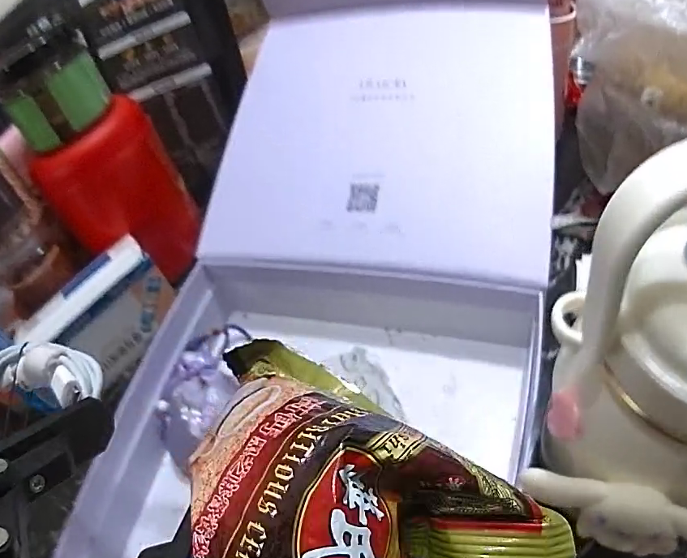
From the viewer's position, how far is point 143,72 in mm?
368

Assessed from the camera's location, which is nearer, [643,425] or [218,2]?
[643,425]

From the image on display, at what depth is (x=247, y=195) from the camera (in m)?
0.330

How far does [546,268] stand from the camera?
254 millimetres

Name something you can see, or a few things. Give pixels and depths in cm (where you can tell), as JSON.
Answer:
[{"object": "white handled bottle", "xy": [684, 336], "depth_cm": 12.2}, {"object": "cable", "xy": [10, 401]}, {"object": "plastic bag", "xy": [676, 60], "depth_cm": 25.3}]

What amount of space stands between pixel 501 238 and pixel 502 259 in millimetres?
12

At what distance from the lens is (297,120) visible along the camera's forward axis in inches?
13.23

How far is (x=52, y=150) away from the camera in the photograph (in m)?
0.304

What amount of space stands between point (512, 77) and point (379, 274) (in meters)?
0.158

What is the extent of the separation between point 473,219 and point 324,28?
203 mm

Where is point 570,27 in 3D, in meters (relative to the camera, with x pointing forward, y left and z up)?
(0.322, -0.172, 0.201)

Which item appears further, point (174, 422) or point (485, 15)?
point (485, 15)

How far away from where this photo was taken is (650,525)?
13.9cm

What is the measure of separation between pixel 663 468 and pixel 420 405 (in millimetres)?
161

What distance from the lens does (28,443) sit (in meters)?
0.109

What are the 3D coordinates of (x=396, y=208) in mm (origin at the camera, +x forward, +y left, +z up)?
(291, -31, 42)

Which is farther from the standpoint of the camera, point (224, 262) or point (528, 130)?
point (224, 262)

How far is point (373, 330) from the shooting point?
12.75 inches
